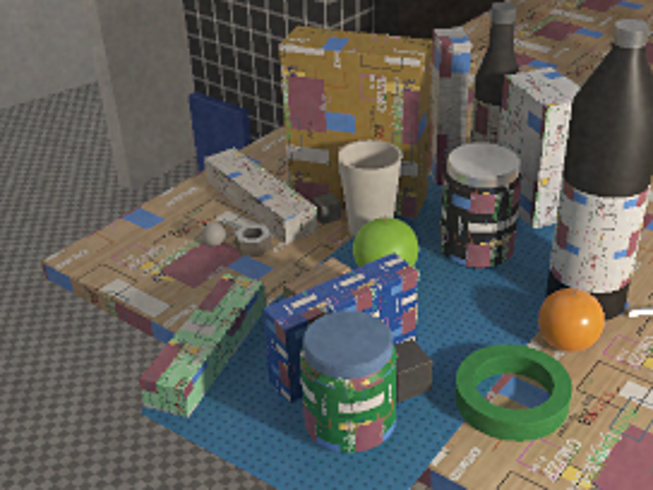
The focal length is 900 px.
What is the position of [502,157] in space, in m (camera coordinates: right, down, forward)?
(0.199, -0.098, 1.001)

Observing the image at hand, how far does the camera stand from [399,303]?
0.89m

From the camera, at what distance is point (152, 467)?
79.30 inches

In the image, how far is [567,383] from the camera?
835 mm

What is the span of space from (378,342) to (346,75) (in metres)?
0.40

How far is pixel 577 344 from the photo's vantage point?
88.0cm

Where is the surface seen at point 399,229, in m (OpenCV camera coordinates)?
(0.082, -0.017, 0.991)

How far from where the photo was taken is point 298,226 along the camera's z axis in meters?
1.09

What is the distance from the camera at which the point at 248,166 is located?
1.18m

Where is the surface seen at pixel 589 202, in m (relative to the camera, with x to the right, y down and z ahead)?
(0.259, -0.041, 0.871)

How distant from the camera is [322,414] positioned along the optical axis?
782 mm

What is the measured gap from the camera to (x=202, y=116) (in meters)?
2.29

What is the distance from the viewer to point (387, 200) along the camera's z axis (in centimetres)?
106.1
